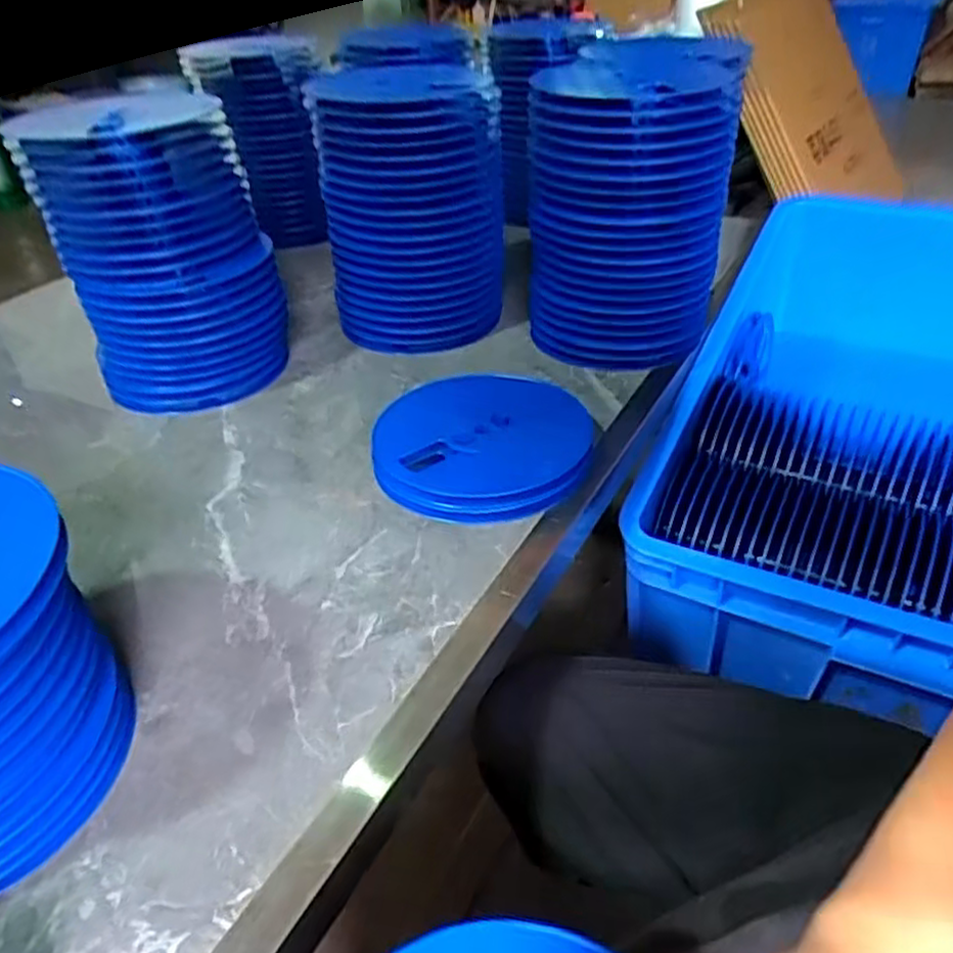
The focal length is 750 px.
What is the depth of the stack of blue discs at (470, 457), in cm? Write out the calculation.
Opposite edges: (370, 449), (593, 449)
Real span ≈ 18.4 cm
Apparent span = 593 - 370 = 223 px
Distance = focal length * real span / apparent span = 750 * 18.4 / 223 = 61.9 cm
